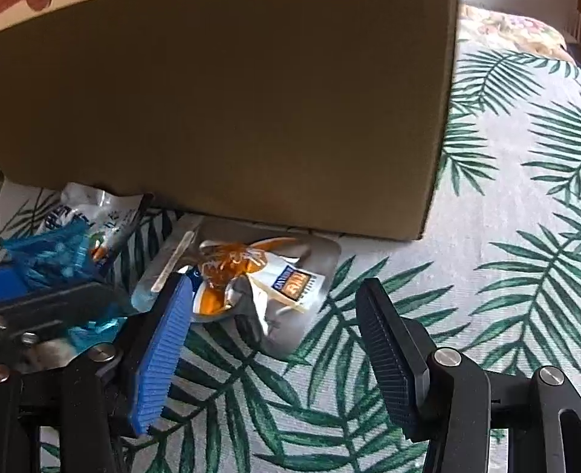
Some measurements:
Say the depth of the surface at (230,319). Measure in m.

0.154 meters

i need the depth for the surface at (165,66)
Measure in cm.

11.7 centimeters

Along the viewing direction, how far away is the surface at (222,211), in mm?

183 millimeters

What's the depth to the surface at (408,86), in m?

0.104 meters

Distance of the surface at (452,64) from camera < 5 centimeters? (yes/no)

No

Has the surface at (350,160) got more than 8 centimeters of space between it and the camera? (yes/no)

Yes

